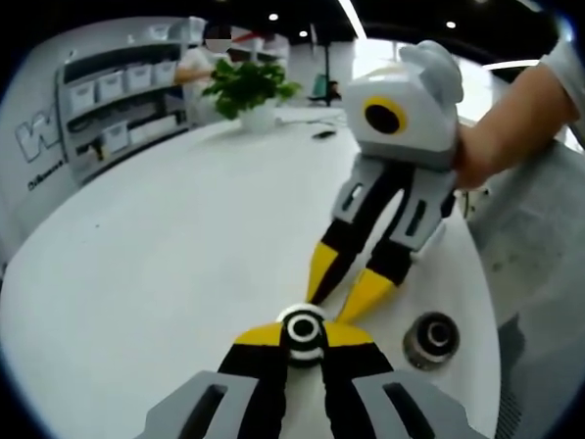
Input: How far do you reckon the metal wheel at (304, 325) is from point (430, 117) in mm?
Output: Estimated: 147 mm.
Input: Let me know the depth of the metal wheel at (304, 325). (Unit: mm)
Output: Somewhere near 120 mm.
Input: Find the distance between point (258, 190) and point (247, 323). (Unit: mm)
Output: My estimate is 216 mm.
Input: How much farther away does point (195, 144) sit than point (325, 276) in mm?
Output: Around 542 mm deeper.
Input: how much farther is point (247, 323) compared to point (430, 117)
(Unit: mm)
Output: My estimate is 52 mm.
Input: What's the depth to point (258, 190) in mm?
Output: Around 315 mm.
Input: What distance is point (313, 236) from the camera at in mm?
Output: Approximately 219 mm.
